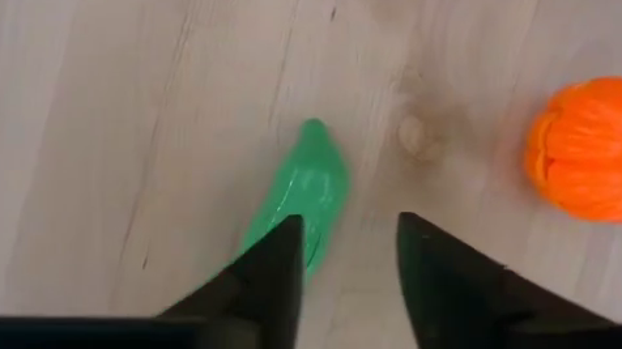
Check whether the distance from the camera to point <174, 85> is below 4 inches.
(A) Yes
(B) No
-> B
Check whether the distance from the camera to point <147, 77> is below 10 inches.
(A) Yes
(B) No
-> A
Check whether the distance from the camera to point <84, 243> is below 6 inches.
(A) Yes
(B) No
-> B
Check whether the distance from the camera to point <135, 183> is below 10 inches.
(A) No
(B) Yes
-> B
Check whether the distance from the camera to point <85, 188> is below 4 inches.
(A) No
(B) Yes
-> A
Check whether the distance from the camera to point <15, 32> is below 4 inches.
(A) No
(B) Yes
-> A
